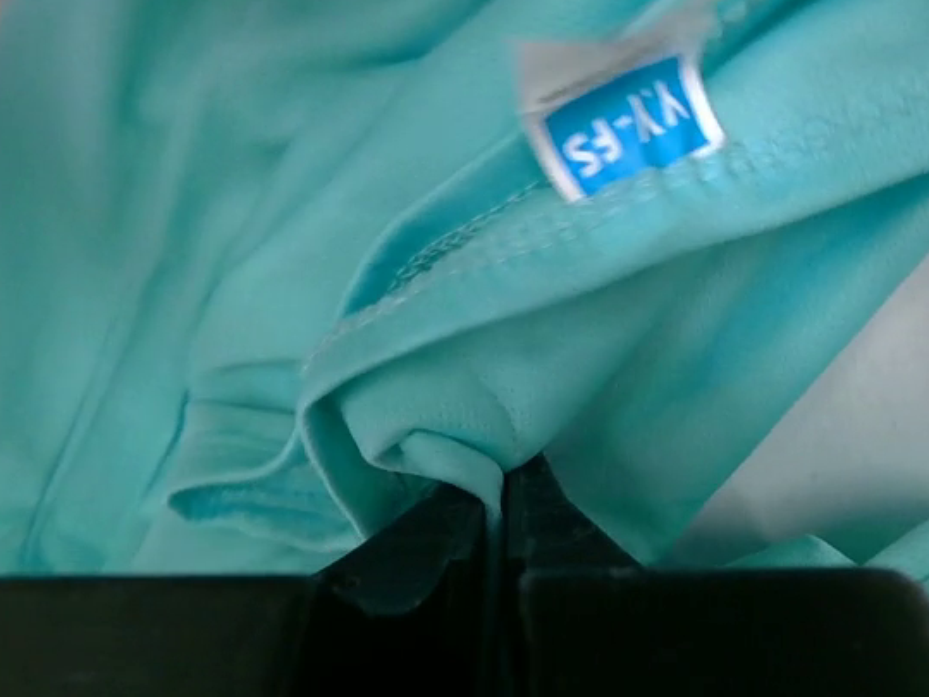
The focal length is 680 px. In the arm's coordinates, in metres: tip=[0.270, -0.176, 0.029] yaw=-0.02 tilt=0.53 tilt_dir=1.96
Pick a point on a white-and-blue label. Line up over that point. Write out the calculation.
White-and-blue label: pixel (649, 119)
Going straight down, the gripper lands at: (514, 437)
Offset right in the image: about 0.029 m
Offset up in the image: about 0.071 m
Image right, in the arm's axes = (cos(yaw), sin(yaw)) = (cos(-0.02), sin(-0.02)) = (1.000, -0.020)
Image up, in the arm's axes = (-sin(yaw), cos(yaw)) = (0.020, 1.000)
Move = offset right * image right + offset up * image up = 0.029 * (1.000, -0.020) + 0.071 * (0.020, 1.000) = (0.030, 0.070) m
New position = tip + move = (0.270, -0.176) + (0.030, 0.070) = (0.300, -0.106) m
Length of the move = sqrt(0.030^2 + 0.070^2) = 0.076 m
Lined up to begin with (within 0.02 m)? 0.076 >= 0.02, so no
